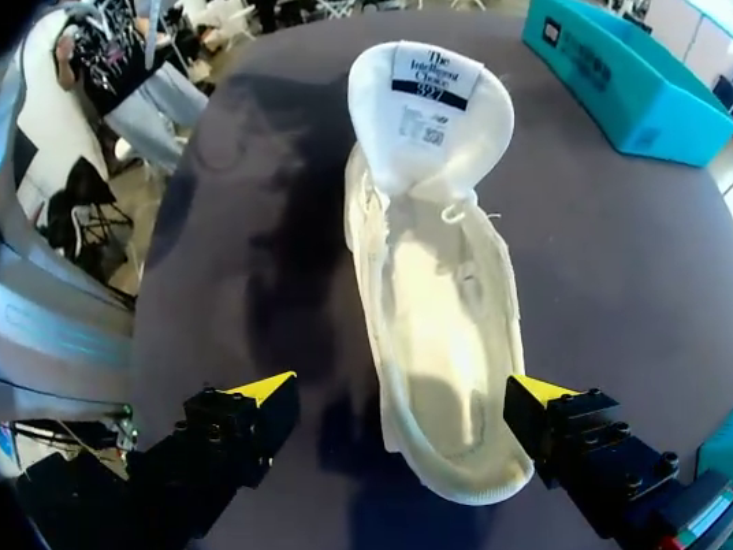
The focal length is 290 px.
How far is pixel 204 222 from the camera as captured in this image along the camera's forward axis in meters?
0.296

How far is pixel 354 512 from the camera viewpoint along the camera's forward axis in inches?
6.76

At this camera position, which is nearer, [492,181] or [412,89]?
[412,89]

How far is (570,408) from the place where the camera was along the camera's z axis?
0.201 ft

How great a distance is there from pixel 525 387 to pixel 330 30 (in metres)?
0.736

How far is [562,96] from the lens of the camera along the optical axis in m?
0.303

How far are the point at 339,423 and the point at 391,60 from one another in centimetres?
23.2

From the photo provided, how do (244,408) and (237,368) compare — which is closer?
(244,408)

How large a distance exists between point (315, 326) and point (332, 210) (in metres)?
0.111

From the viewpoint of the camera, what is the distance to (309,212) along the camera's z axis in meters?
0.274

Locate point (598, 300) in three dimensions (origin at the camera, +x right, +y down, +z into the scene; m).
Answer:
(0.207, 0.024, 0.198)

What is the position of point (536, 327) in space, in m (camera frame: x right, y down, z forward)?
(0.137, 0.044, 0.202)

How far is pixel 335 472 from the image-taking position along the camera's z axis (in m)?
0.187

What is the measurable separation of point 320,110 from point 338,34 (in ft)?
1.044

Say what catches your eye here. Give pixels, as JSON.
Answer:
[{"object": "shoe", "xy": [431, 305]}]

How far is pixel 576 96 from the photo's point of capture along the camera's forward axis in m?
0.298

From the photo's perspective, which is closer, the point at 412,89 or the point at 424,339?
the point at 412,89

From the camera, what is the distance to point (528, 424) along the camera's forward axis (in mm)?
77
